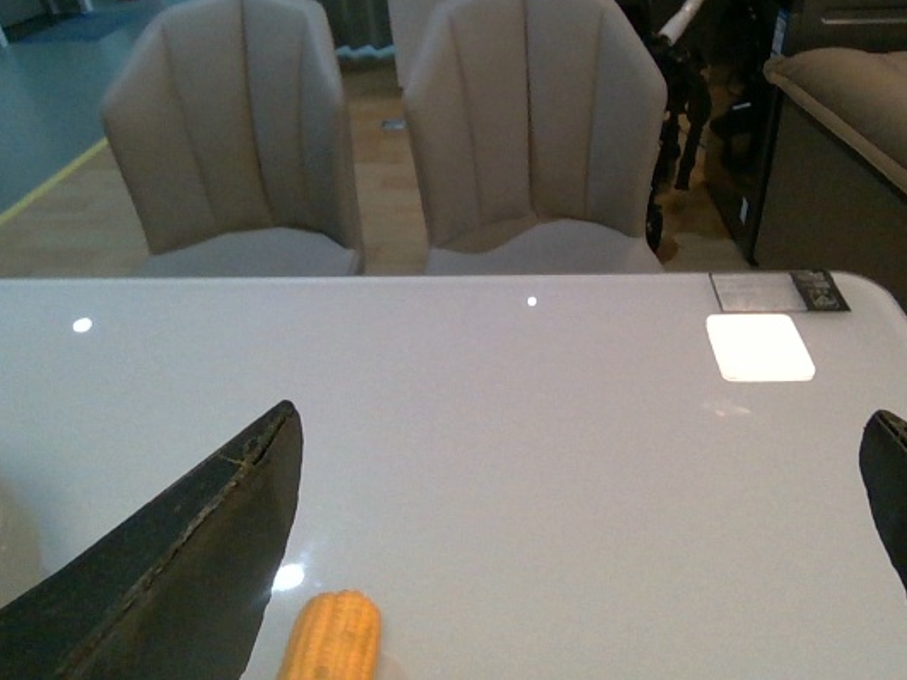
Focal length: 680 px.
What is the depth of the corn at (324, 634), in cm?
37.4
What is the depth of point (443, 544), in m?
0.497
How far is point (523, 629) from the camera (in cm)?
43.9
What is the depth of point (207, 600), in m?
0.075
